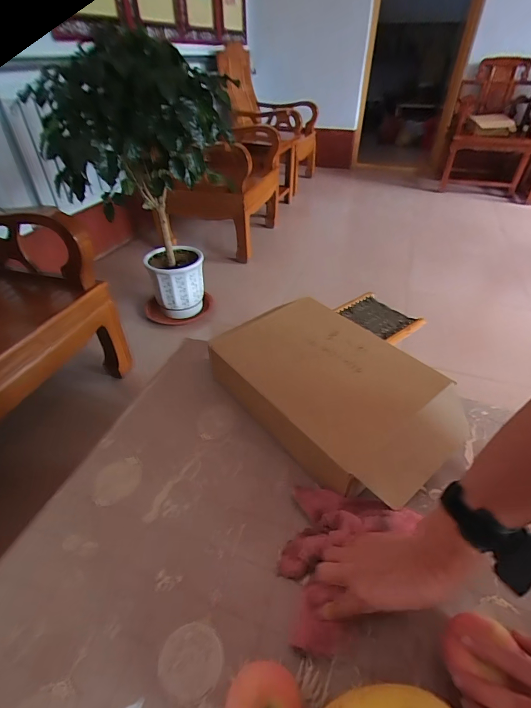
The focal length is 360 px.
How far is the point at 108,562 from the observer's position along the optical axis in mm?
467

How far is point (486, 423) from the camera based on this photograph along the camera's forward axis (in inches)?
25.46

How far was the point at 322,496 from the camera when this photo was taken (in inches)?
20.29

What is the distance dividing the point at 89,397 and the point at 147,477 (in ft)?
3.213

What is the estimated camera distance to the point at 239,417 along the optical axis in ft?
2.186

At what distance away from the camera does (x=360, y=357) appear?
2.110 ft

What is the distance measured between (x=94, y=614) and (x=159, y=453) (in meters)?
0.233

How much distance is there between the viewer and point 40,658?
0.394 m

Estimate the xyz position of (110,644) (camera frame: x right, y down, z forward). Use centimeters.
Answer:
(-17.7, 33.2, 40.5)

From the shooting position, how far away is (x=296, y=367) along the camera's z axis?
635 mm

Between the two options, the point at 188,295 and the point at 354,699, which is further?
the point at 188,295

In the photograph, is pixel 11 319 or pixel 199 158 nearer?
pixel 199 158

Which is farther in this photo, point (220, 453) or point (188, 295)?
point (188, 295)

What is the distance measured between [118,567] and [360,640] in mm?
310

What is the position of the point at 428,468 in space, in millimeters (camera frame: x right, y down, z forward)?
(242, 170, 526)

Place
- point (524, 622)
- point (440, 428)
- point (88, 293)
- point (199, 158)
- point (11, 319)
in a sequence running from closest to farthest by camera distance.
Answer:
point (524, 622) < point (440, 428) < point (88, 293) < point (199, 158) < point (11, 319)

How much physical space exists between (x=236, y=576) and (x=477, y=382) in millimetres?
1420

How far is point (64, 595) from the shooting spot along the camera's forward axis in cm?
43.8

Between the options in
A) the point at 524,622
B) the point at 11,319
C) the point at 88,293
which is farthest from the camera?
the point at 11,319

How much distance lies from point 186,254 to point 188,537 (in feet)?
5.232

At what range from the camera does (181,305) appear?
1.799 metres

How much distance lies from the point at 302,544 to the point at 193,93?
1.483 meters

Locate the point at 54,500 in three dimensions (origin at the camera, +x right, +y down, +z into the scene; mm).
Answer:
(-318, 221, 536)
